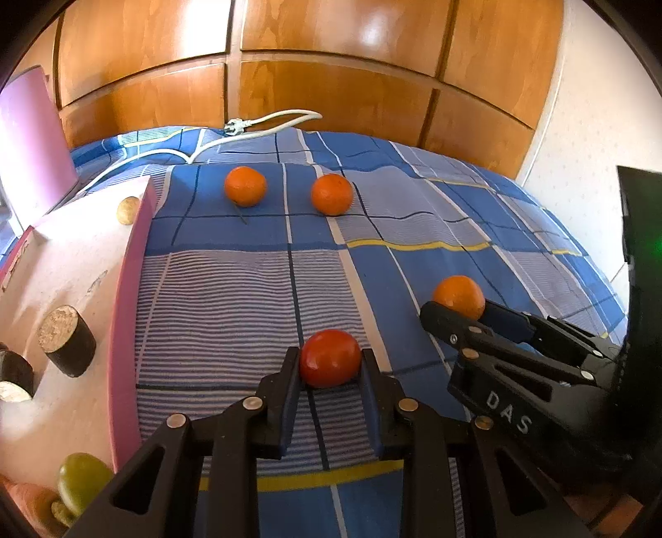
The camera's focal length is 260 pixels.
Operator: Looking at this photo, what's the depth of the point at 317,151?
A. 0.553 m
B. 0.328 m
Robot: B
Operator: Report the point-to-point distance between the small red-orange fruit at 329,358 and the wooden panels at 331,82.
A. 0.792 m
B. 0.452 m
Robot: B
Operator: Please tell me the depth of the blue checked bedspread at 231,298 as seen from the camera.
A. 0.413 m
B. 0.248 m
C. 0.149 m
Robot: C
